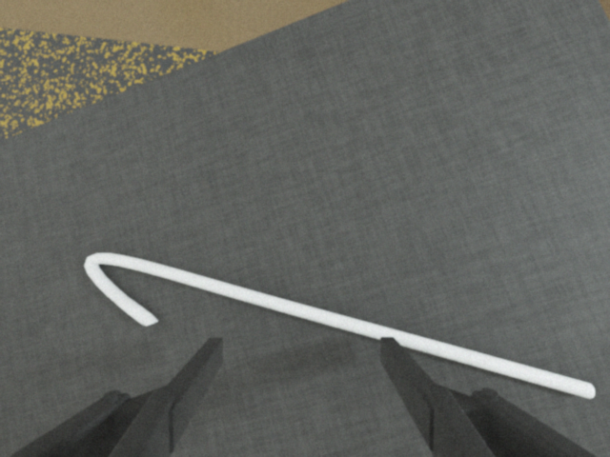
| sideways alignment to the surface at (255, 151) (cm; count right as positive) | -2.8 |
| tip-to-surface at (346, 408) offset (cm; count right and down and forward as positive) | +2.3, +3.6, +0.9 |
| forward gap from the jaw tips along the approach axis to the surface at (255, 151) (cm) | 3.6 |
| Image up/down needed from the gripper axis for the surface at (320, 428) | down |
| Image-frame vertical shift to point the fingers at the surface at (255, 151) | up |
